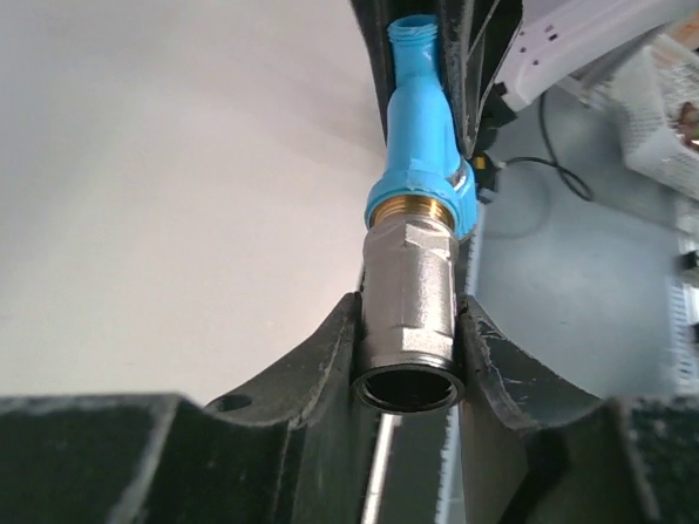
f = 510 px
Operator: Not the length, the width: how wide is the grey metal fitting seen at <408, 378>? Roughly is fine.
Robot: 0.02 m
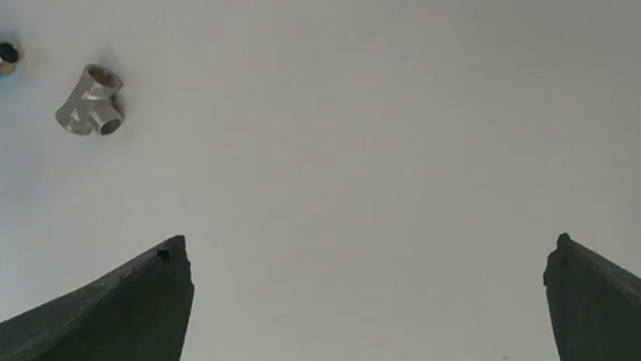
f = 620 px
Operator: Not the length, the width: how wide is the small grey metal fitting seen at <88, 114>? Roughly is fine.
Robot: 0.04 m
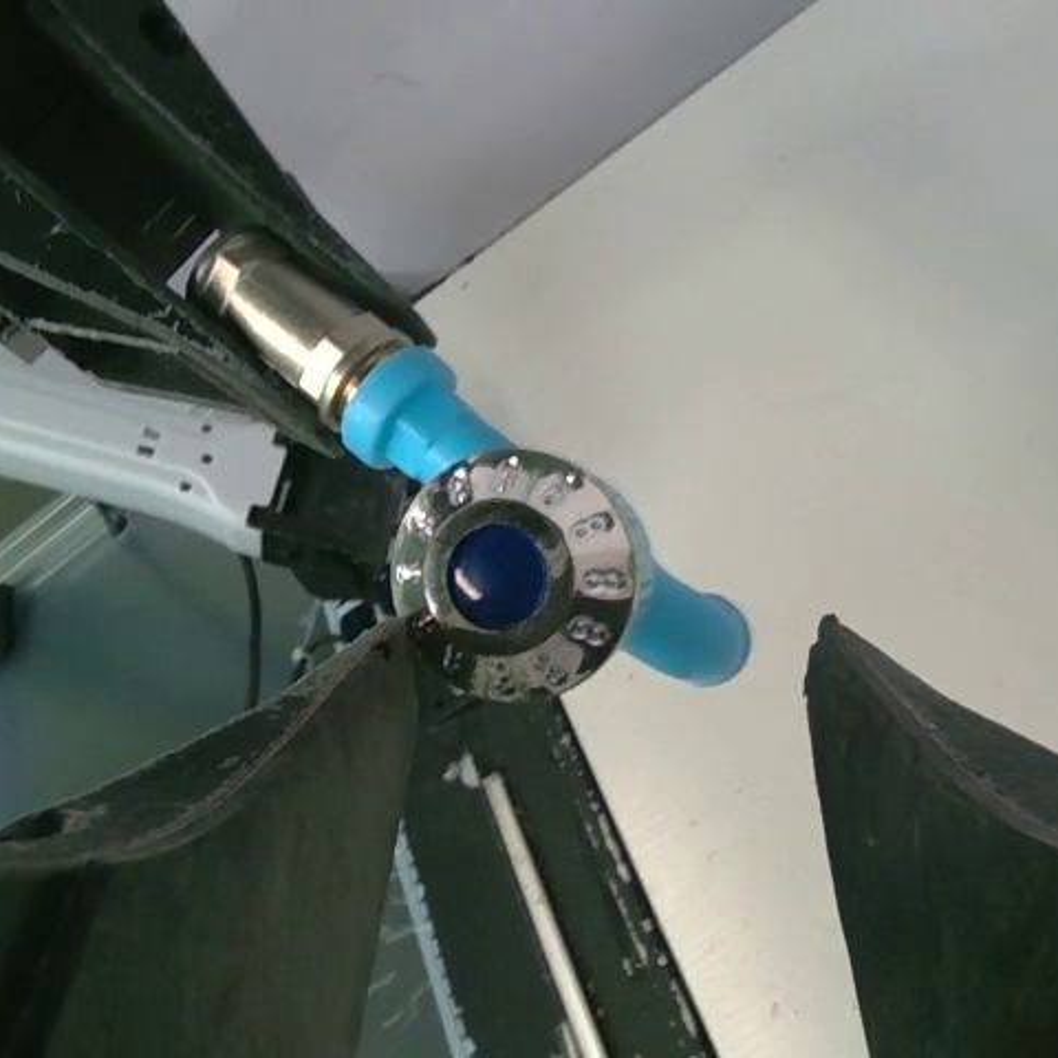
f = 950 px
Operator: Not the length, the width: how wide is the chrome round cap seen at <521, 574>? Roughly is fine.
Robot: 0.04 m
